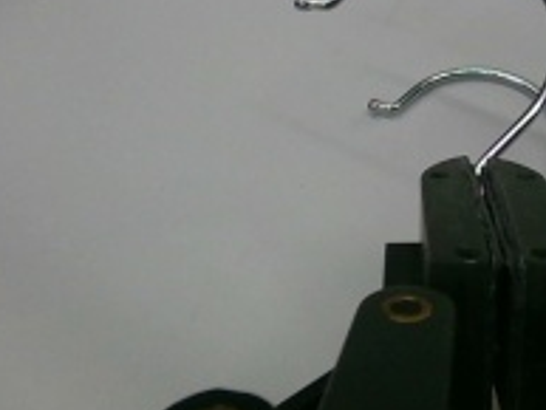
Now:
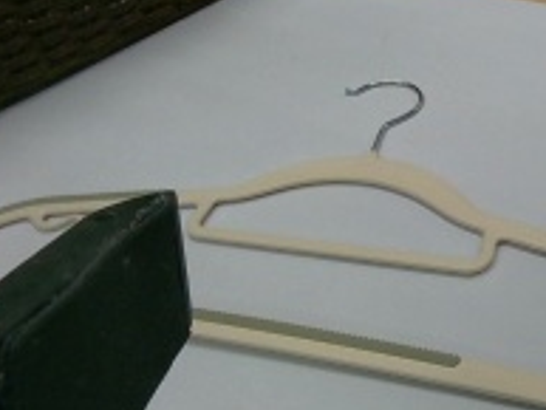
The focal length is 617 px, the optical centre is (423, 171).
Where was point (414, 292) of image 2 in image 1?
out of view
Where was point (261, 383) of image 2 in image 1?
out of view
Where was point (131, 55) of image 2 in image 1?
out of view
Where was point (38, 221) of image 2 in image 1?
out of view
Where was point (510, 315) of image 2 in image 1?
out of view
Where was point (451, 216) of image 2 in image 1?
out of view
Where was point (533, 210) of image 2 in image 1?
out of view
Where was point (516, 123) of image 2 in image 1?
out of view
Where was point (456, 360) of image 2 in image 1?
out of view
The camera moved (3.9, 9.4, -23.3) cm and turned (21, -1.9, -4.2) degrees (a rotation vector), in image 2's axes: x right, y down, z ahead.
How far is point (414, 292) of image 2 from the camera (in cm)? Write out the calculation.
Match in image 1: out of view, so can't triangulate
Depth by eye ≈ 26.3 cm
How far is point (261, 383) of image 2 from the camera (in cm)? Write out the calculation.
Match in image 1: out of view, so can't triangulate
Depth by eye ≈ 23.6 cm
